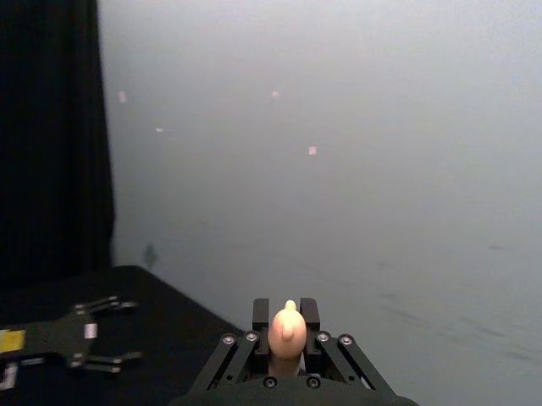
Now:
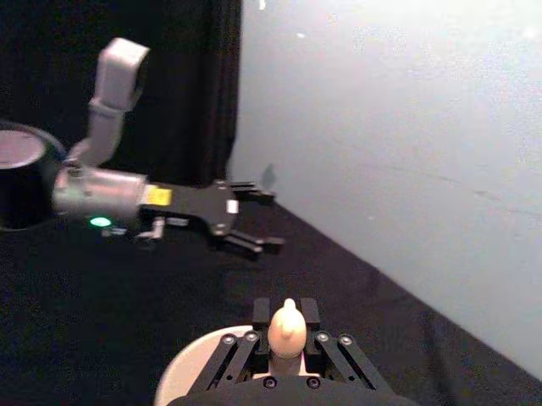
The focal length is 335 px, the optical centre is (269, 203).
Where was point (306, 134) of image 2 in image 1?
[176, 217]
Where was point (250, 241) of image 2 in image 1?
[107, 363]
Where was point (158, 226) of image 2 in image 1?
[10, 374]
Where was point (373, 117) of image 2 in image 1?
[225, 204]
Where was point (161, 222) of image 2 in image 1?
[13, 368]
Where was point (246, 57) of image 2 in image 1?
[114, 144]
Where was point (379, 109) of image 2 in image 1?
[228, 198]
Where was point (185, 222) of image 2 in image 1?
[41, 360]
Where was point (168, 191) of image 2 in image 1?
[21, 332]
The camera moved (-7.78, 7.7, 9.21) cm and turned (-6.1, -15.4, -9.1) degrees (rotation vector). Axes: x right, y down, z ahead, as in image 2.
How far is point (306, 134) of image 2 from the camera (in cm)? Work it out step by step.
Match in image 1: (176, 217)
Lens distortion: small
Corrected for the turn = (176, 217) rotated by (6.1, 15.4, 9.1) degrees = (270, 174)
Parallax in y = 174 - 134 = 40 px
Pixels from centre = 174 - 203 = -29 px
Depth = (focal length * move down - pixels from centre * move ahead) / parallax = (335 * 7.7 - (-29) * 9.21) / 40 = (2579.5 - (-267.09)) / 40 = 2846.59 / 40 = 71.2 cm
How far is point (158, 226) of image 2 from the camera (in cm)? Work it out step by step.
Match in image 1: (10, 374)
Lens distortion: small
Corrected for the turn = (10, 374) rotated by (6.1, 15.4, 9.1) degrees = (122, 282)
Parallax in y = 282 - 226 = 56 px
Pixels from centre = 282 - 203 = 79 px
Depth = (focal length * move down - pixels from centre * move ahead) / parallax = (335 * 7.7 - 79 * 9.21) / 56 = (2579.5 - 727.59) / 56 = 1851.91 / 56 = 33.1 cm
